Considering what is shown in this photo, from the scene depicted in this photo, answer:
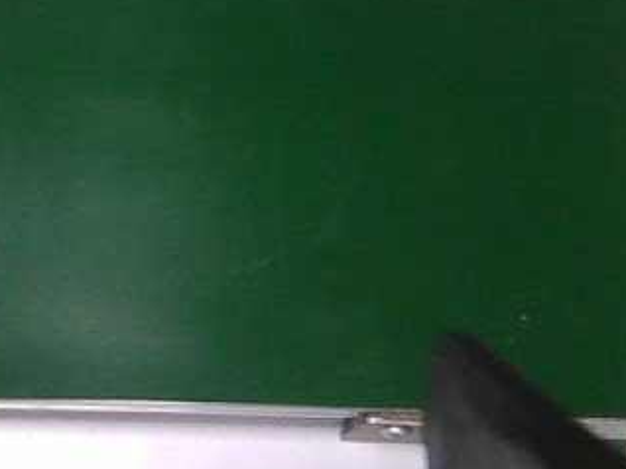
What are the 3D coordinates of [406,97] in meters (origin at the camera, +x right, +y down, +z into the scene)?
(0.025, -0.037, 0.265)

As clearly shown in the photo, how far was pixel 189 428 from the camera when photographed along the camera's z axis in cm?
30.6

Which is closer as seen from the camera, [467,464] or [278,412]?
[467,464]

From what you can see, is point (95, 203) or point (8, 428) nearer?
point (95, 203)

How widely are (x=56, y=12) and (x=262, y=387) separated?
117 mm

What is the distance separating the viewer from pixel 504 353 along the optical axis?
25.1cm

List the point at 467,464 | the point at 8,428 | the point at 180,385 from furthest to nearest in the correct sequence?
the point at 8,428
the point at 180,385
the point at 467,464

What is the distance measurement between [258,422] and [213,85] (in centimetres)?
10.8

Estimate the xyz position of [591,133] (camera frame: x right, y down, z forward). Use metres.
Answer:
(0.073, -0.027, 0.267)

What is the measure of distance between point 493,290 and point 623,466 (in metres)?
0.165

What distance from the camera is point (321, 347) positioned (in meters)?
0.247

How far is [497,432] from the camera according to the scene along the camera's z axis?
0.097m

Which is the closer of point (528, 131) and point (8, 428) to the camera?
point (528, 131)

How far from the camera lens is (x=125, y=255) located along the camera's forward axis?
0.248m

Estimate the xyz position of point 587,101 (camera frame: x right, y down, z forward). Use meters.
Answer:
(0.073, -0.036, 0.269)

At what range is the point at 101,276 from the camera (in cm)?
24.6

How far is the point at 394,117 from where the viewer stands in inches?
10.37

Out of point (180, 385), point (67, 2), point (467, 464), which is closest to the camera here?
point (467, 464)

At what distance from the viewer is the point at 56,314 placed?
0.242 meters

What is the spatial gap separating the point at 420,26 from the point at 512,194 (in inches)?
2.05

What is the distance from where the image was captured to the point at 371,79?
265 millimetres

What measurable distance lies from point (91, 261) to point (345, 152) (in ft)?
0.239

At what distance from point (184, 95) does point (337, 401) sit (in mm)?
89
